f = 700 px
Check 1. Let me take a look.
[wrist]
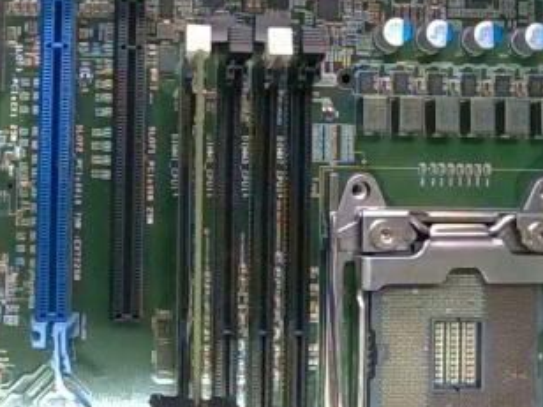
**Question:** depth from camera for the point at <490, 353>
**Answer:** About 0.217 m

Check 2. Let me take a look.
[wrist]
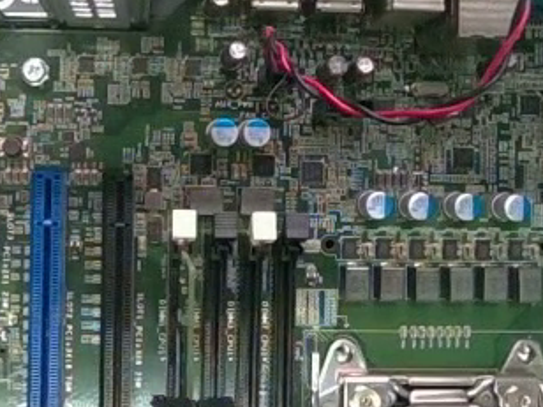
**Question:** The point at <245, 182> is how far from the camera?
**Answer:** About 0.211 m

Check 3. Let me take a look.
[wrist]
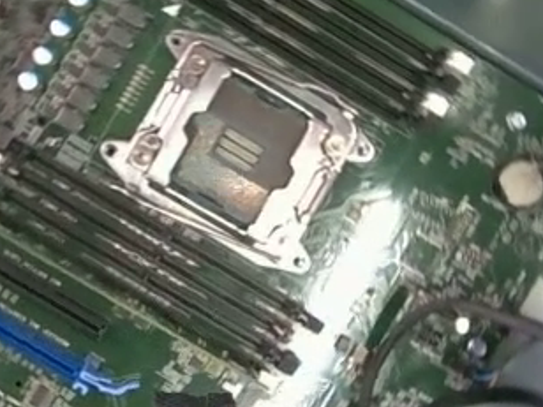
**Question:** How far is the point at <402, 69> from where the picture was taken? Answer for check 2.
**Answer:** About 0.219 m

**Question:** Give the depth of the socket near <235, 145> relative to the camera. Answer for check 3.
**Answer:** About 0.304 m

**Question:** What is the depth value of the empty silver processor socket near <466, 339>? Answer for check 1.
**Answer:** About 0.216 m

